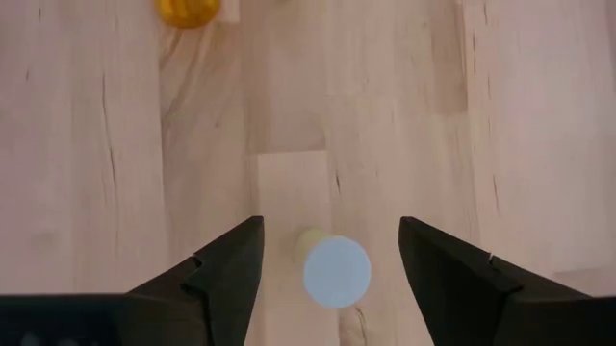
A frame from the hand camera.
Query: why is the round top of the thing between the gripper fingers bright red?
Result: it isn't red, the round top is a pale blue-white.
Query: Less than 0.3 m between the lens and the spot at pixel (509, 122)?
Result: yes
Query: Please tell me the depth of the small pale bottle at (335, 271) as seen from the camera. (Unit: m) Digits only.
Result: 0.116
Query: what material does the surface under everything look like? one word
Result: wood
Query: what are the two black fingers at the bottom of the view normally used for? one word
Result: gripping
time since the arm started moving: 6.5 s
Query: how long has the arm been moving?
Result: the arm has been moving for 6.5 s.
